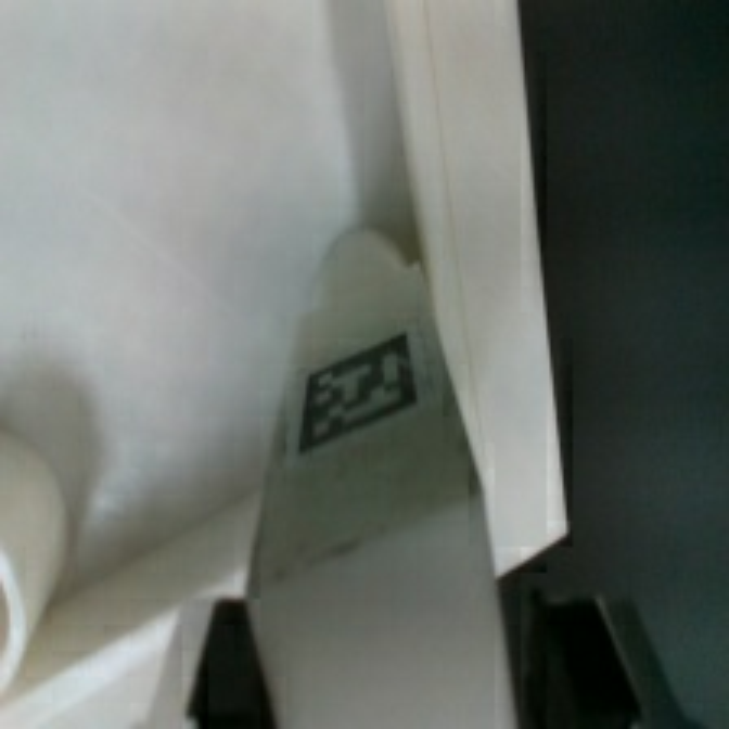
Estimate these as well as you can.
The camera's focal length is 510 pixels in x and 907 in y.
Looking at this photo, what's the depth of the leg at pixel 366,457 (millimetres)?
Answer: 69mm
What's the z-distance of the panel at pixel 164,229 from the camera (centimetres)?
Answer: 14.5cm
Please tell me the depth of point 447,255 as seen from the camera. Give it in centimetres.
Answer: 12.7cm
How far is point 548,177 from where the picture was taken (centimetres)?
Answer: 15.3cm
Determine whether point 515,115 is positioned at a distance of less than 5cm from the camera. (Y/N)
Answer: N
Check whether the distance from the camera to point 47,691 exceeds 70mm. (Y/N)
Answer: Y
